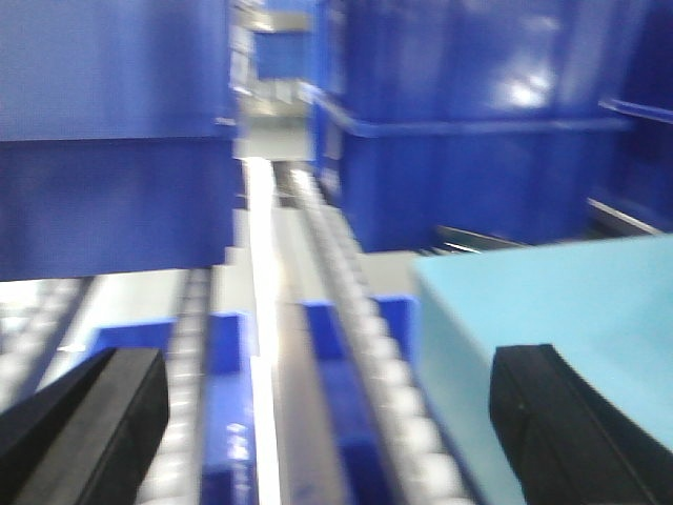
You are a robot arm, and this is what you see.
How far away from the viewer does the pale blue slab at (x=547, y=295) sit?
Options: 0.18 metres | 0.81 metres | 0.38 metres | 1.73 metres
0.38 metres

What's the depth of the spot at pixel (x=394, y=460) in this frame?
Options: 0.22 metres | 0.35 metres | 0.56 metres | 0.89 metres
0.35 metres

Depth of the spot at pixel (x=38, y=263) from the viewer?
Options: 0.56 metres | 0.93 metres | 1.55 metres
0.56 metres

